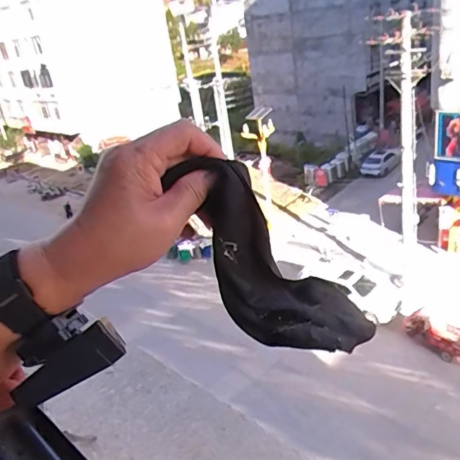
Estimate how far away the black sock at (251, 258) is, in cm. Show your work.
Edge pixels: (189, 157), (351, 353)
Real span ≈ 18.7 cm
Span in the image = √((351 − 189)² + (353 − 157)²) = 254 px
Focal length ≈ 480 px
Distance = focal length × real span / span in the image = 480 × 18.7 / 254 = 35.3 cm
